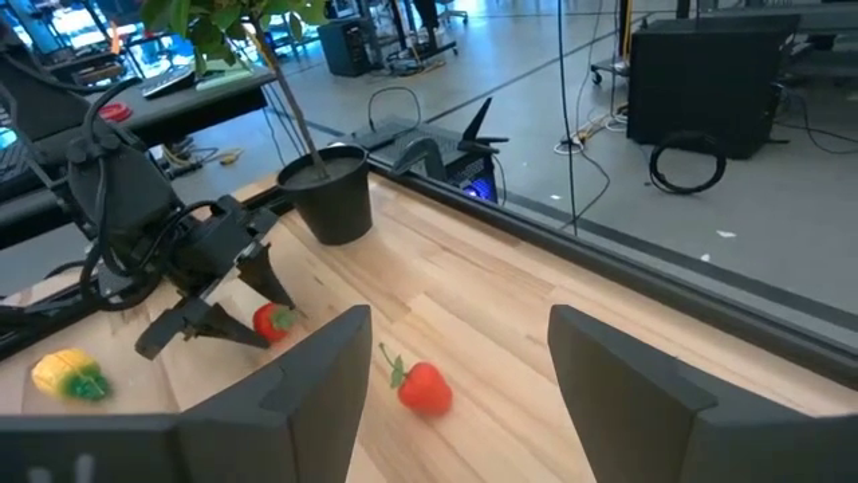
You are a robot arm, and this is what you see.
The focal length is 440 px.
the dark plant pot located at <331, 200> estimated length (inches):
5
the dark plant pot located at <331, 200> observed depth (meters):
0.53
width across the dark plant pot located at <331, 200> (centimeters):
9
